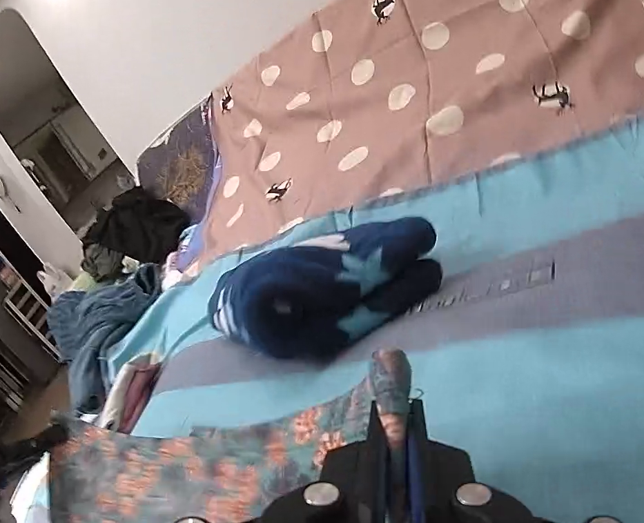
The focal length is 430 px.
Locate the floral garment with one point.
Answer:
[172,486]

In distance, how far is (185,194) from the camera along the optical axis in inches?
56.41

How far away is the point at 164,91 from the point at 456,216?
1.39m

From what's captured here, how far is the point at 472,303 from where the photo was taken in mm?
329

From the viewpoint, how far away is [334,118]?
988mm

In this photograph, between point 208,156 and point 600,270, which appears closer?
point 600,270

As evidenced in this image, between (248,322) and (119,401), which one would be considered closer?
(248,322)

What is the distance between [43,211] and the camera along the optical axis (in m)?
2.77

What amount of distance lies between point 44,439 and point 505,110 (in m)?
0.81

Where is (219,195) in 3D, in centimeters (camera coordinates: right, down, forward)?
(-31.2, -20.1, 125.2)

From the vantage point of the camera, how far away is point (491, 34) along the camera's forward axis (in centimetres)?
76.0

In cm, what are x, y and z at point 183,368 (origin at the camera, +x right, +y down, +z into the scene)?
(-21.4, 15.6, 60.6)

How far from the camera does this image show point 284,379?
38.6cm

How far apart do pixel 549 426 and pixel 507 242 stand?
30.3cm

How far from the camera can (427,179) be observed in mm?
668

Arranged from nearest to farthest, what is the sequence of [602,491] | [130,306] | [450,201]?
[602,491] < [450,201] < [130,306]

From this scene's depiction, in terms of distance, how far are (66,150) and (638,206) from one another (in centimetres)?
430.3

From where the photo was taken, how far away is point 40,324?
3770 millimetres
